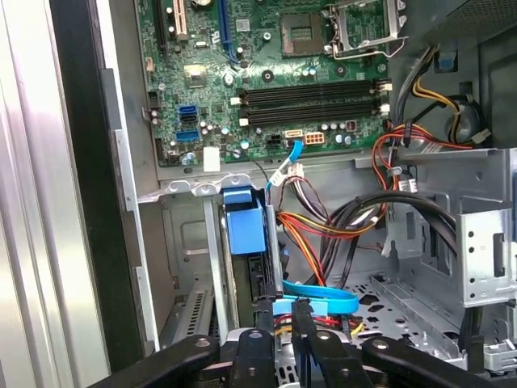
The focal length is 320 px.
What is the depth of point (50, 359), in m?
0.361
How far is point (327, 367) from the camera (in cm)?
9.2
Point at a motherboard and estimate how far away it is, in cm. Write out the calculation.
Location: (246, 81)
Endpoints: (147, 83), (386, 69)
Size in pixels = √((386 - 147)² + (83 - 69)²) = 239 px
True size ≈ 25.2 cm
Depth = focal length × true size / size in pixels = 320 × 25.2 / 239 = 33.7 cm
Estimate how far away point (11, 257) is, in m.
0.347
